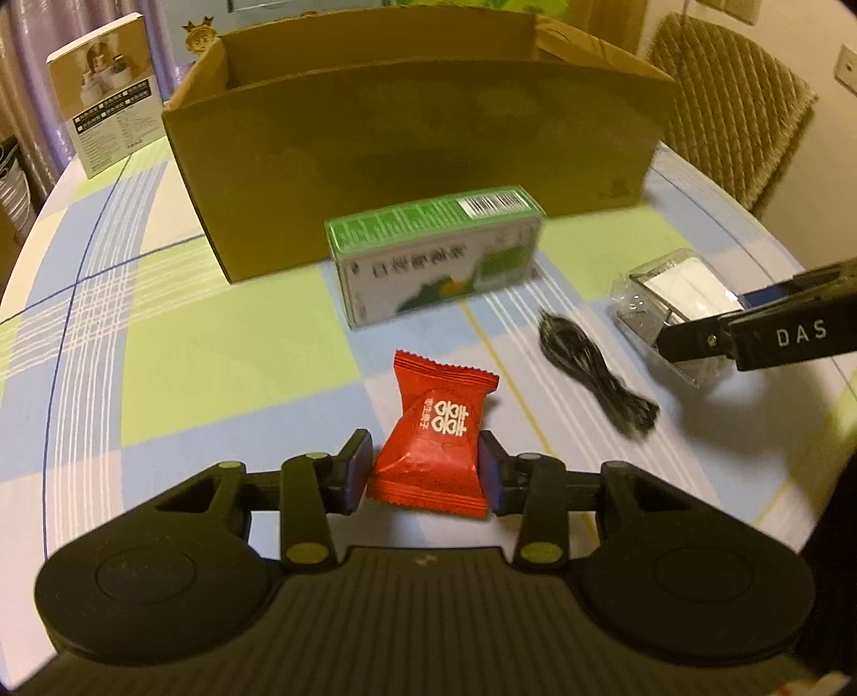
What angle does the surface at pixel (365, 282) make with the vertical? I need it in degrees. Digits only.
2
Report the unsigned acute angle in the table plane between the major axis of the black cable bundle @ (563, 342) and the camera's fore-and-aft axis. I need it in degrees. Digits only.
35
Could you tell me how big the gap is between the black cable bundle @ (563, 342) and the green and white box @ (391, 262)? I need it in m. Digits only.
0.03
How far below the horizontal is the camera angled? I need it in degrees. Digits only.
55
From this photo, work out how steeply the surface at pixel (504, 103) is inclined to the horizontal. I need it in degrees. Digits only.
87
